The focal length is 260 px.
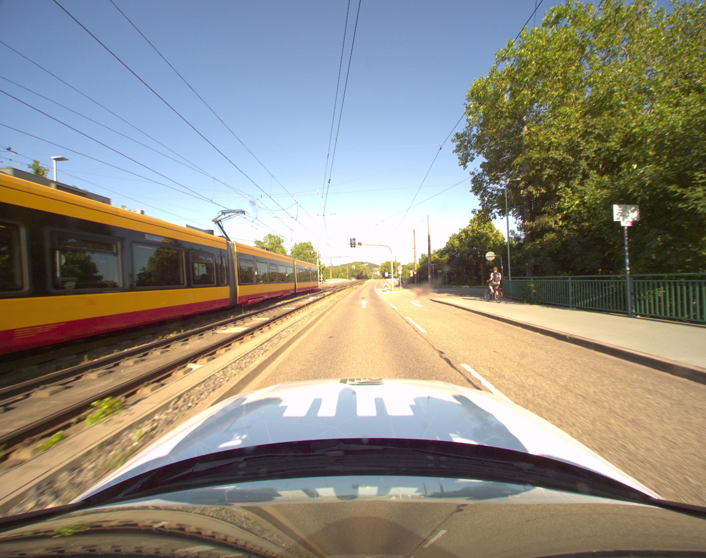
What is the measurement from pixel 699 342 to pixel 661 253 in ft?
13.6

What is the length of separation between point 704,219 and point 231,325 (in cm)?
1376

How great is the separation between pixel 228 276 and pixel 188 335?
496cm

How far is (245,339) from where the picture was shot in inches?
275

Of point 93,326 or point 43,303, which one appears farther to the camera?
point 93,326

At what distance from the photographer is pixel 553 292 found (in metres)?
12.3

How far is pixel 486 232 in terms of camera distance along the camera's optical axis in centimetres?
4013

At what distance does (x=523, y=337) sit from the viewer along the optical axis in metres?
6.60

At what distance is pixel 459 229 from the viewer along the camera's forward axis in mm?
48776

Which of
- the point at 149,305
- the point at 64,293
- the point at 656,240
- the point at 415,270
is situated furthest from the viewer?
the point at 415,270

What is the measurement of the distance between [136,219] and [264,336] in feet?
15.6

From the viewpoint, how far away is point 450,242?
47328 millimetres

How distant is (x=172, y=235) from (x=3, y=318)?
14.7 feet

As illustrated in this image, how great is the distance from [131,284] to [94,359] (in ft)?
8.70

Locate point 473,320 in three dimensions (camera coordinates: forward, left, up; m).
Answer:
(9.30, -4.07, -1.50)

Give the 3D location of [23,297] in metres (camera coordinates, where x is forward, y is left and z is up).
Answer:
(4.50, 5.70, -0.34)

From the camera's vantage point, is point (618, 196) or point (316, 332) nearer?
point (316, 332)

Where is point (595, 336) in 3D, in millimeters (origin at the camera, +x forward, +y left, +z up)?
(5866, -5271, -1302)

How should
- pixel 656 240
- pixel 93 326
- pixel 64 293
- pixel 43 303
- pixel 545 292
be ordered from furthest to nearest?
pixel 545 292, pixel 656 240, pixel 93 326, pixel 64 293, pixel 43 303

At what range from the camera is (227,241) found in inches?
467

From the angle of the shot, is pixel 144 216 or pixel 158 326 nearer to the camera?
pixel 144 216

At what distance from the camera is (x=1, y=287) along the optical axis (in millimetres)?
4441

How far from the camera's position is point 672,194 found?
762 cm
